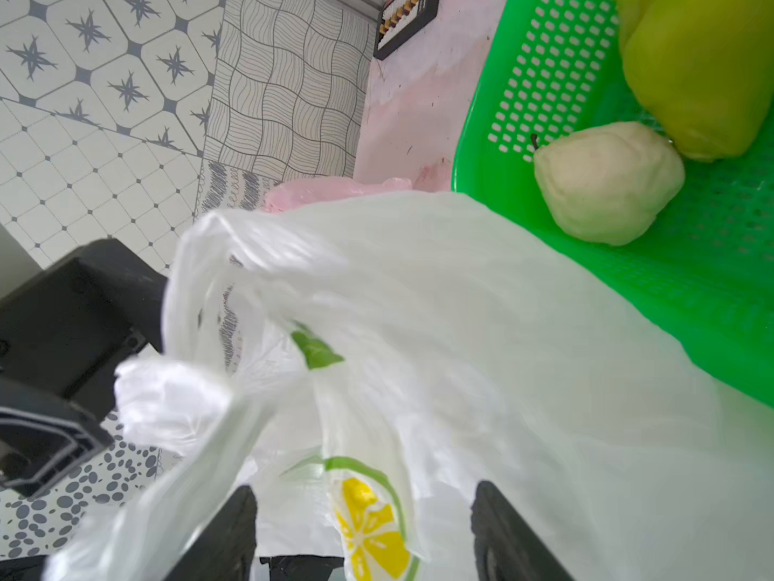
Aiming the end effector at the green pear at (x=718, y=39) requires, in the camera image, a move up.
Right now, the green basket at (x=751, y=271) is 25 cm from the gripper tips.
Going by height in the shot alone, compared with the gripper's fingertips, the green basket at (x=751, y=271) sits higher.
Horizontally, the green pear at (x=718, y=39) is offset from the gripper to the right.
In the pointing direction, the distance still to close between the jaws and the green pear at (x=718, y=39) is 15 cm.
